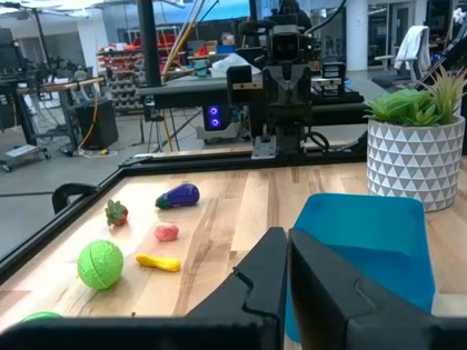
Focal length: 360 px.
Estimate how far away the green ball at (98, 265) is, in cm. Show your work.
Real size ≈ 5.0 cm
Edge pixels: (83, 281), (117, 247)
Size in the image = √((117 − 83)² + (281 − 247)²) = 48 px
Depth = focal length × real size ÷ size in the image = 360 × 5.0 ÷ 48 = 37.5 cm
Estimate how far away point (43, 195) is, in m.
2.898
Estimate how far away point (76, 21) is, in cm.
471.6
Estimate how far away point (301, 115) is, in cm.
73.2
